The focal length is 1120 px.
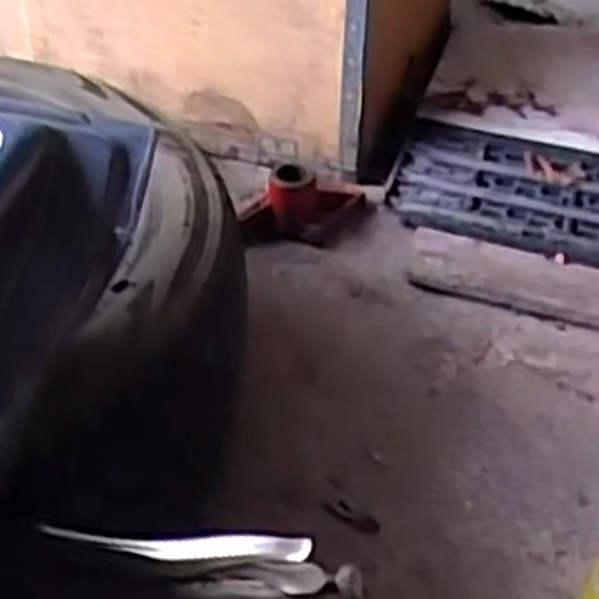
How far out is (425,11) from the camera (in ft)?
4.597

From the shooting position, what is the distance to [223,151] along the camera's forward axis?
1304mm

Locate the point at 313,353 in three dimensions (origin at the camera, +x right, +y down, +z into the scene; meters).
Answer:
(0.012, 0.049, 1.035)

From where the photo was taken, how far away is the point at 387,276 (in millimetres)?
1157

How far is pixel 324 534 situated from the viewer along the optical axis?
883 millimetres

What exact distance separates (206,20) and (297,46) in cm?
10.5

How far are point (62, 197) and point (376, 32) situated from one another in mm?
698

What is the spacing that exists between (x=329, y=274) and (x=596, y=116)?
1.266ft

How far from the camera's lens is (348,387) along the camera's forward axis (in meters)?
1.021

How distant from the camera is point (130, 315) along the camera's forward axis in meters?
0.757

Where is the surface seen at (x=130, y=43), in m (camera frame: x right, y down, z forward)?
(-0.192, -0.293, 1.252)

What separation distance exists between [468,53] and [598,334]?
1.645 ft

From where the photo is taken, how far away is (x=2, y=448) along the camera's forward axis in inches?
24.78

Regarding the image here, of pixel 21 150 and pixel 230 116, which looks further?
pixel 230 116

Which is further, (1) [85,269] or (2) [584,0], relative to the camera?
(2) [584,0]

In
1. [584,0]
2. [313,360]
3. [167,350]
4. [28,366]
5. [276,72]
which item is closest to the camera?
[28,366]

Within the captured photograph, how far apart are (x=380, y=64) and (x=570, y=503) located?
25.00 inches

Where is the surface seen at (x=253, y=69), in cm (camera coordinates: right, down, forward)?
(-5.1, -25.7, 123.3)

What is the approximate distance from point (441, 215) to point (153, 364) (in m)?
0.522

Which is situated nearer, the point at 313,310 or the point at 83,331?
the point at 83,331

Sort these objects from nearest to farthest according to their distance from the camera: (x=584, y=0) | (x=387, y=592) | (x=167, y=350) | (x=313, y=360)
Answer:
(x=167, y=350) → (x=387, y=592) → (x=313, y=360) → (x=584, y=0)

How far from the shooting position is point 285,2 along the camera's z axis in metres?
1.156

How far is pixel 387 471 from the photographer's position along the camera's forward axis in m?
0.946
